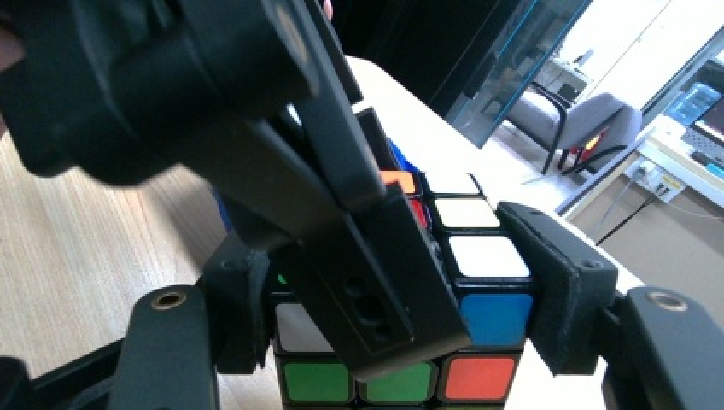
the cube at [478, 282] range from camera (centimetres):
9.4
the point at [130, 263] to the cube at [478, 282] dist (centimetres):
16.2
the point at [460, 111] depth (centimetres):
150.3
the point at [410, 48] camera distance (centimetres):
141.1
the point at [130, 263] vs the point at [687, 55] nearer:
point at [130, 263]
